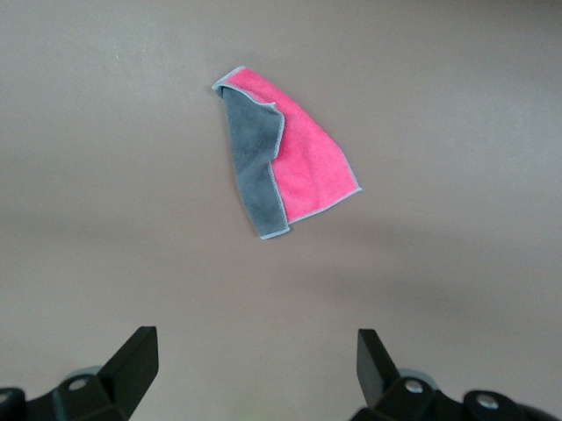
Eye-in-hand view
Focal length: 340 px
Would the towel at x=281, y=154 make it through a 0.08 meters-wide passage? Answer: Nope.
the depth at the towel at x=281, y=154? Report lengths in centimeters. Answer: 50.1 centimeters.
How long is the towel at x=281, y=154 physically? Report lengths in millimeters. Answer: 237 millimeters.
